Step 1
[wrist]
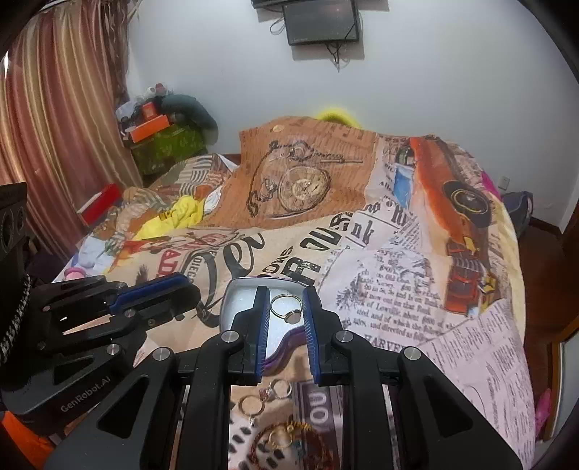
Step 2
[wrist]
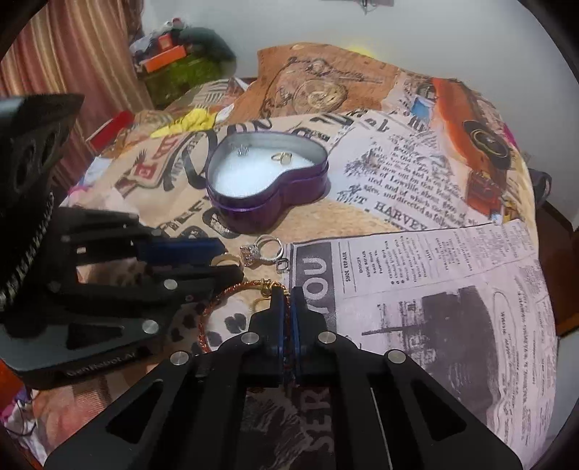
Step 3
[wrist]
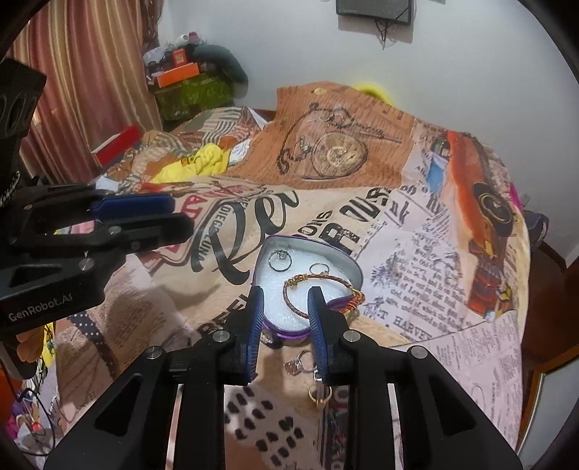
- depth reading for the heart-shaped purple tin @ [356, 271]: 19.5 centimetres
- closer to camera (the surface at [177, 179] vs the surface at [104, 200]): the surface at [104, 200]
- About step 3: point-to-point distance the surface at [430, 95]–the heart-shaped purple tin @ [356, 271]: 128.0 centimetres
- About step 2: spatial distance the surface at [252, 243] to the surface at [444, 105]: 61.4 centimetres
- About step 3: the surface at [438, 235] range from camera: 28.4 centimetres
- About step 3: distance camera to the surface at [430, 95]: 83.4 centimetres
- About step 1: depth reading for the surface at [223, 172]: 95.2 centimetres
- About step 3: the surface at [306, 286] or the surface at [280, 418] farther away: the surface at [306, 286]
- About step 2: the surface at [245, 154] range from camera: 19.3 centimetres
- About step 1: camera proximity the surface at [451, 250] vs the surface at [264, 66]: the surface at [451, 250]
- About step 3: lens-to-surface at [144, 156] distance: 72.9 centimetres
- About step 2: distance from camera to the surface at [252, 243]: 16.0 centimetres
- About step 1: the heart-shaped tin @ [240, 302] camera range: 22.2 centimetres
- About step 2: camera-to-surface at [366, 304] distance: 12.3 centimetres
